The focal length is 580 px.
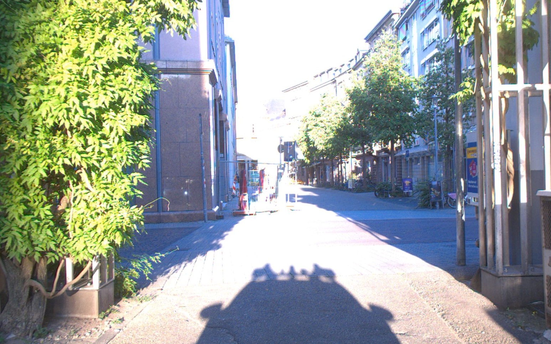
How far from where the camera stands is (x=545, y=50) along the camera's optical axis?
6.70m

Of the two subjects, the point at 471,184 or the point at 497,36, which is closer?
the point at 497,36

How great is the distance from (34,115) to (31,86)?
1.03 ft

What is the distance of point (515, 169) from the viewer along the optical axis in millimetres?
6645

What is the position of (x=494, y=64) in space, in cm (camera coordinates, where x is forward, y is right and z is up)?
(636, 246, 116)

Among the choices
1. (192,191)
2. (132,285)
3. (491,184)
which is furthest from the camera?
(192,191)

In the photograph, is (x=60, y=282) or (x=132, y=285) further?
(x=132, y=285)

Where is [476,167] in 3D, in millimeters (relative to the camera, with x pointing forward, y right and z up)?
(8160, 2892, 70)

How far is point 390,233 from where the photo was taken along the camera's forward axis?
14.5m

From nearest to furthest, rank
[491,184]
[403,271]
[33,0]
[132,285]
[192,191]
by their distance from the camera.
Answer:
[33,0], [491,184], [132,285], [403,271], [192,191]

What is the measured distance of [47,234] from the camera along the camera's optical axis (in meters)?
5.66

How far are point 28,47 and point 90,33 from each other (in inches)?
23.4

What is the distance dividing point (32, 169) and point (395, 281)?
4.54 meters

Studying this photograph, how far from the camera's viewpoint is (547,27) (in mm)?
6163

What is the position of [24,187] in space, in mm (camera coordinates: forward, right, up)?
(5801, -2473, -144)

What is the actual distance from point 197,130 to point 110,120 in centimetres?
1476

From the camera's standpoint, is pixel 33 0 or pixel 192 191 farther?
pixel 192 191

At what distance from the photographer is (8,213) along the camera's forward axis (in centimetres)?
576

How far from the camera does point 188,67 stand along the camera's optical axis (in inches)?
805

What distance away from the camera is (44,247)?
18.7 ft

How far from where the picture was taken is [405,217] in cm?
2014

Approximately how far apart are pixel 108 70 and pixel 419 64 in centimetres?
4973

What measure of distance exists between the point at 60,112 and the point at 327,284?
3897 millimetres
